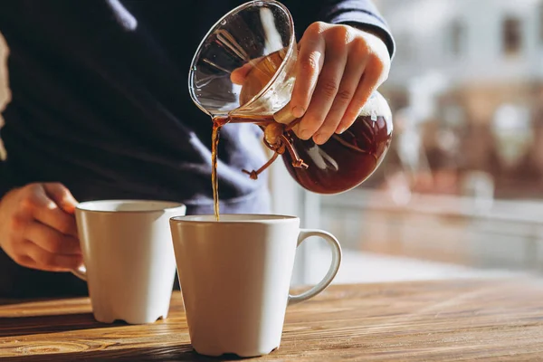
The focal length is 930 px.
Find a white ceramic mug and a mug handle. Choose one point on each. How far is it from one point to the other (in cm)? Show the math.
White ceramic mug: pixel (241, 278), depth ≈ 63.3 cm
Mug handle: pixel (330, 271), depth ≈ 71.4 cm
Difference across the image ≈ 6.6 cm
Depth difference = 71.4 - 63.3 = 8.1 cm
Straight-line distance = √(difference across the image² + depth difference²) = √(6.6² + 8.1²) = 10.4 cm
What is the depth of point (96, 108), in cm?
93.5
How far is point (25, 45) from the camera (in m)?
0.941
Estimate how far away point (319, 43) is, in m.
0.667
